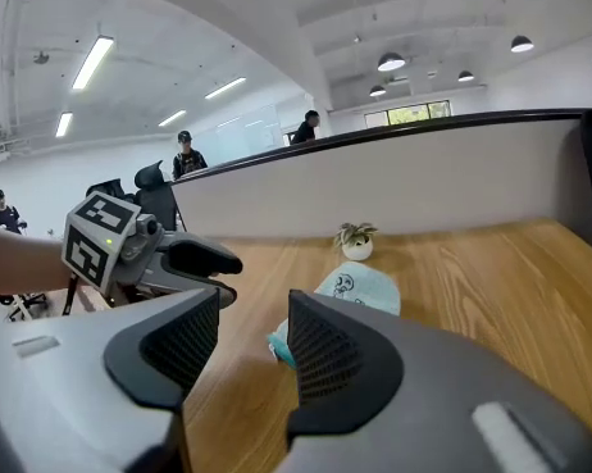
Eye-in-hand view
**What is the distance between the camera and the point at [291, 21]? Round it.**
approximately 2.3 m

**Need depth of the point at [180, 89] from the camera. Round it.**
approximately 3.9 m

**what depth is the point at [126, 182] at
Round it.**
approximately 4.3 m

